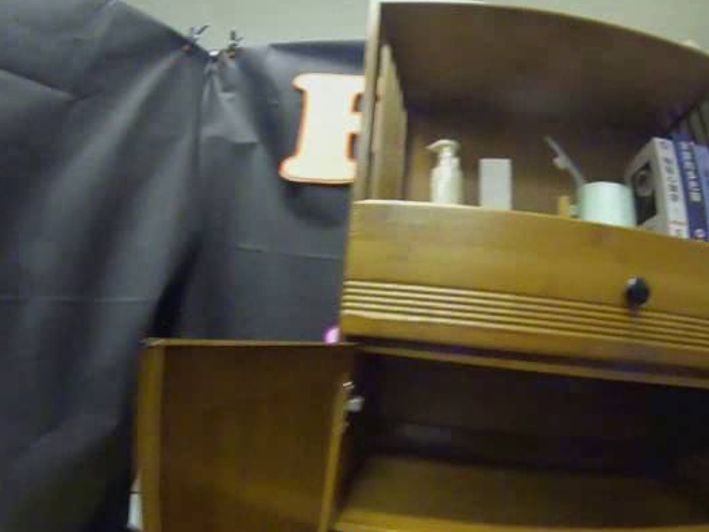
camera-to-spot at pixel (280, 262) distance ... 42.0 cm
camera range to the spot at pixel (692, 297) ... 15.3 cm
depth to the spot at pixel (597, 268) ... 17.2 cm
farther from camera (the spot at pixel (550, 498) vs the spot at pixel (378, 220)) ... the spot at pixel (550, 498)
distance the spot at pixel (532, 344) to the spot at pixel (550, 498) ... 17.0 cm
the spot at pixel (443, 114) observed depth ... 41.5 cm
estimated depth of the spot at pixel (532, 344) ... 17.2 cm
